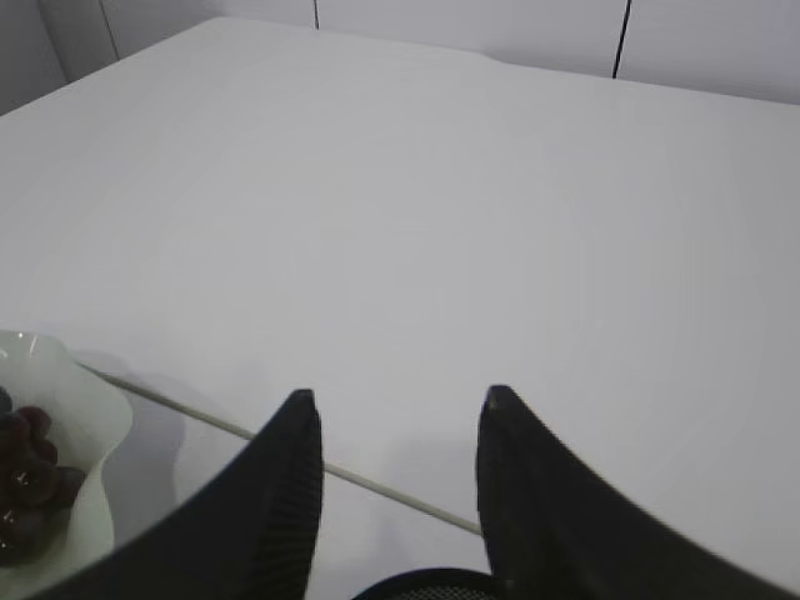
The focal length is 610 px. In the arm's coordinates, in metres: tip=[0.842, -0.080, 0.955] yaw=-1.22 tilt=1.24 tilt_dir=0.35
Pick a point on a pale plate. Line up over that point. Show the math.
Pale plate: pixel (94, 438)
Where the gripper would land: (394, 568)
Gap right in the picture ≈ -0.139 m
Gap up in the picture ≈ 0.091 m
Picture right, in the arm's axes = (cos(yaw), sin(yaw)) = (cos(-1.22), sin(-1.22)) = (0.344, -0.939)
Picture up, in the arm's axes = (-sin(yaw), cos(yaw)) = (0.939, 0.344)
Move = gap right × picture right + gap up × picture up = -0.139 × (0.344, -0.939) + 0.091 × (0.939, 0.344) = (0.038, 0.162) m
Target = tip + move = (0.842, -0.080) + (0.038, 0.162) = (0.880, 0.082) m
Length of the move = √(0.038² + 0.162²) = 0.166 m
Already lined up (within 0.02 m)? 0.166 ≥ 0.02, so no
